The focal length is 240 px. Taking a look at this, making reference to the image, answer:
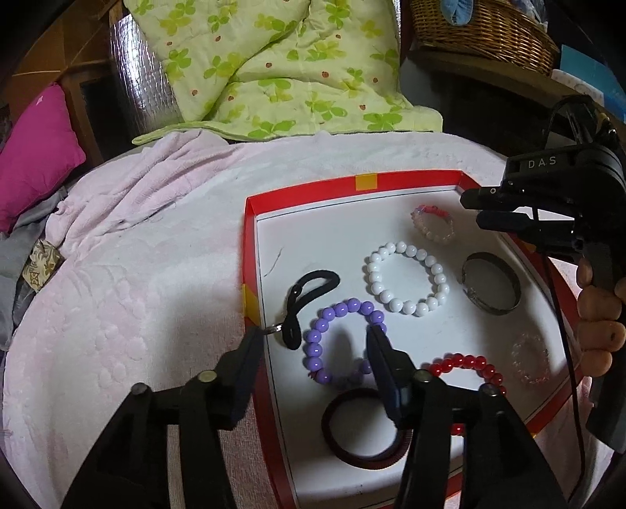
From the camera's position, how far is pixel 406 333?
0.480 ft

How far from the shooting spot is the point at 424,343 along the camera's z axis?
14.0 centimetres

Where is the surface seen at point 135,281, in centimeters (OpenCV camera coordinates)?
(-18.8, 1.3, 20.5)

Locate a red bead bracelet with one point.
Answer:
[466,363]

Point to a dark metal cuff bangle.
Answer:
(491, 284)

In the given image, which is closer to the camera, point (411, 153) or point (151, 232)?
point (151, 232)

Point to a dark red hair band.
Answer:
(364,431)

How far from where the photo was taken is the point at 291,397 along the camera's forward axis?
126 millimetres

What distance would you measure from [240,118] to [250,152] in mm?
215

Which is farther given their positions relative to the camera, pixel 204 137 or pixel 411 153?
pixel 204 137

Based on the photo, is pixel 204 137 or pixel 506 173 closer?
pixel 506 173

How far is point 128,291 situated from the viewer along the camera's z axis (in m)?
0.195

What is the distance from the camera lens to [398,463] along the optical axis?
0.093 meters

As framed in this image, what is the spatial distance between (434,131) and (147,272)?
2.125 ft

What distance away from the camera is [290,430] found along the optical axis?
0.371 feet

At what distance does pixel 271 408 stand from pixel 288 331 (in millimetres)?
51

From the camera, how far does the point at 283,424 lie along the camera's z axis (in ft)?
0.379

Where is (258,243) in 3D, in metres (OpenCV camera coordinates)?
(-0.049, -0.023, 0.214)

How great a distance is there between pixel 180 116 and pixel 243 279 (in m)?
0.739

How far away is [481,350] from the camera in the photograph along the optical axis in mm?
129

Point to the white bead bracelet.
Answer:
(407,278)

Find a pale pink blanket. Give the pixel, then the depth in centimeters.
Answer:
[149, 274], 21.1 centimeters

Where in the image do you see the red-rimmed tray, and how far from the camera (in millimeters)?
(407, 181), 247 millimeters
